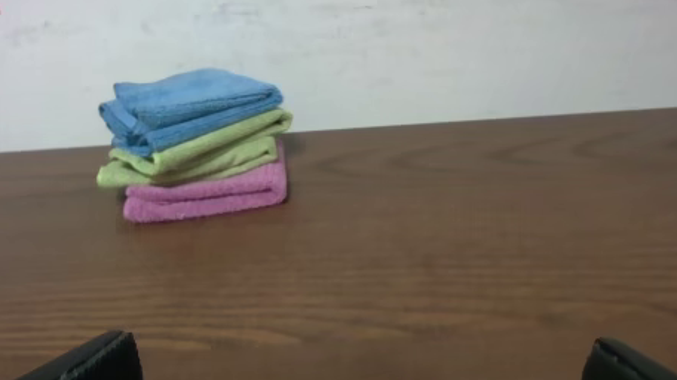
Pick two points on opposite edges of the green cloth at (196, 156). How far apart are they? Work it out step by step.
Physical span ≈ 17.8 cm
Endpoints: (97, 180), (273, 138)
Apparent span = √((273 − 97)² + (180 − 138)²) = 181 px
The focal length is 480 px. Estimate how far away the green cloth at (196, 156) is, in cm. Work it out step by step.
Distance = focal length × physical span / apparent span = 480 × 17.8 / 181 = 47.2 cm
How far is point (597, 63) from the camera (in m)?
0.624
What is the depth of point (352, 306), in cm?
34.9
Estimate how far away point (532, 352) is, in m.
0.304
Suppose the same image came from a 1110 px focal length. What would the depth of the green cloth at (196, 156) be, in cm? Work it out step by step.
Distance = focal length × physical span / apparent span = 1110 × 17.8 / 181 = 109.2 cm
